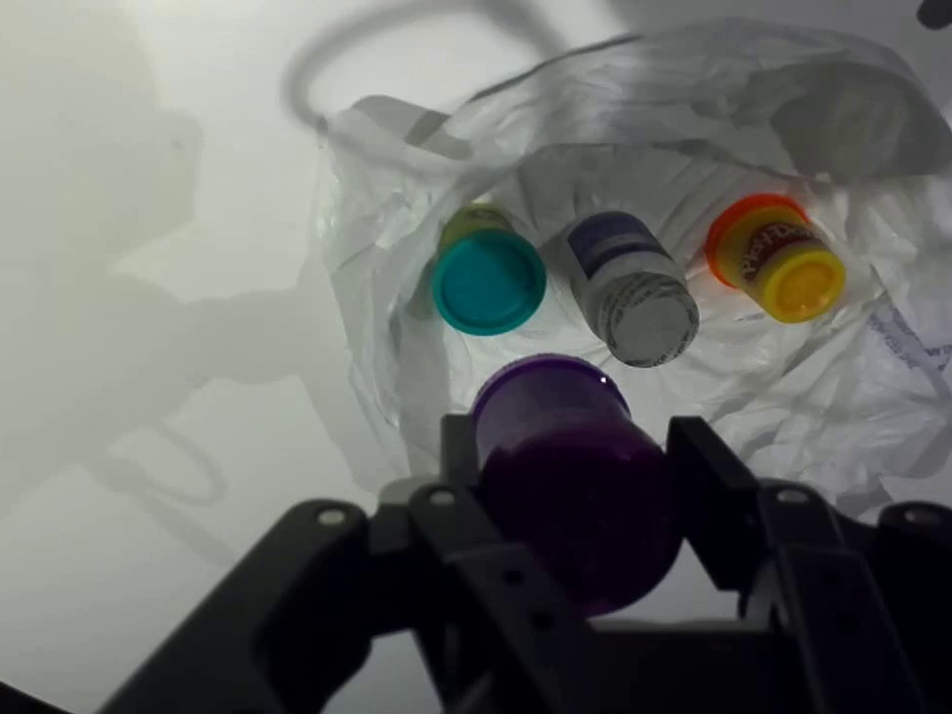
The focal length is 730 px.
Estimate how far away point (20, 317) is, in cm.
37.2
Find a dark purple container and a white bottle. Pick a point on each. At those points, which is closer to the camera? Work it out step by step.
Dark purple container: at (573, 482), depth ≈ 14.7 cm
White bottle: at (640, 308), depth ≈ 29.8 cm
Compare the depths: 14.7 < 29.8
Closer to the camera: dark purple container
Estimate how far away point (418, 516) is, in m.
0.120
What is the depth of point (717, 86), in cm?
29.2
